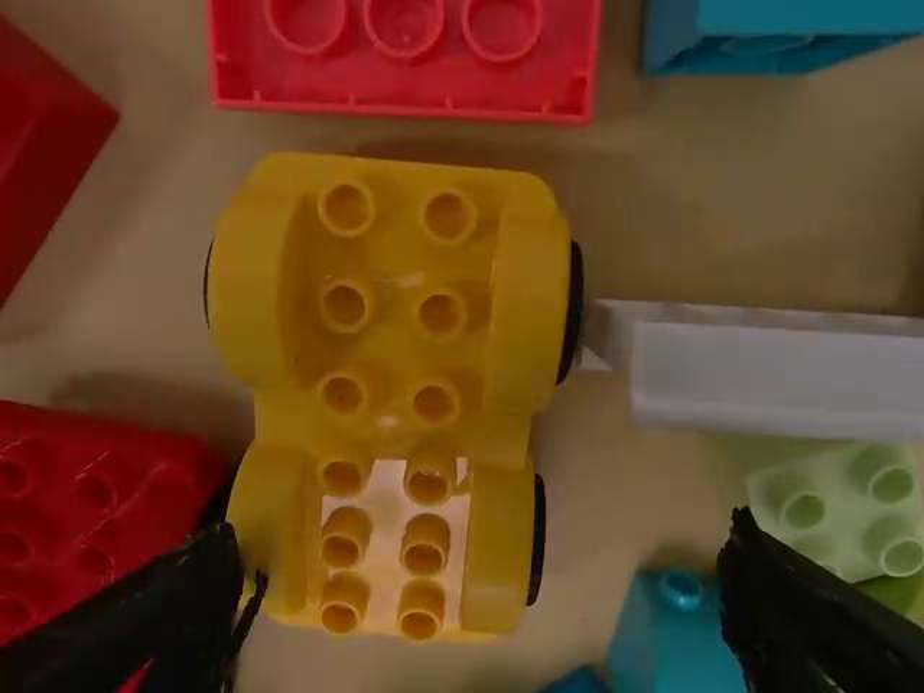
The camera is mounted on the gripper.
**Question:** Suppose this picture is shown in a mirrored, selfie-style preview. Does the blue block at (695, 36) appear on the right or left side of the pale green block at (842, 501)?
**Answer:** right

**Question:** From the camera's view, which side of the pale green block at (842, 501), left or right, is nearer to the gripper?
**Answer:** left

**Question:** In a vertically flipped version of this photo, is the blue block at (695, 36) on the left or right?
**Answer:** right

